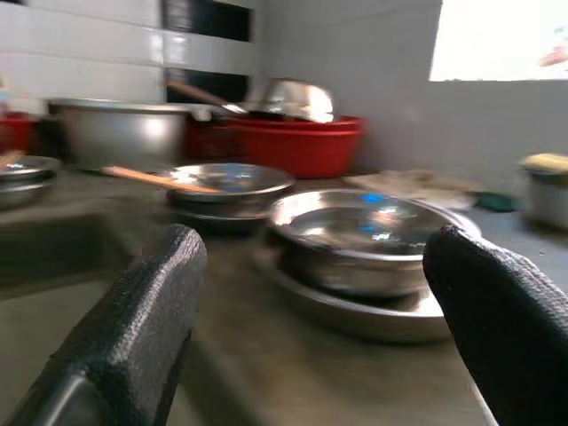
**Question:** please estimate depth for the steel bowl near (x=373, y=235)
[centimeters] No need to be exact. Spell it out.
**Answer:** Thirty-two centimetres

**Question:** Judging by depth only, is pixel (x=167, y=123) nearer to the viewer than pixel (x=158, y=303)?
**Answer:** No

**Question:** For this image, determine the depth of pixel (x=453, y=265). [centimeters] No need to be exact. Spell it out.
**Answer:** Eight centimetres

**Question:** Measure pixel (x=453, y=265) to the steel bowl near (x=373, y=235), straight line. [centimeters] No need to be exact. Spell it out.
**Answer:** Twenty-four centimetres

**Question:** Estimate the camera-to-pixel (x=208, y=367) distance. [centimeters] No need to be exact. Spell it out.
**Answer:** Twenty-one centimetres

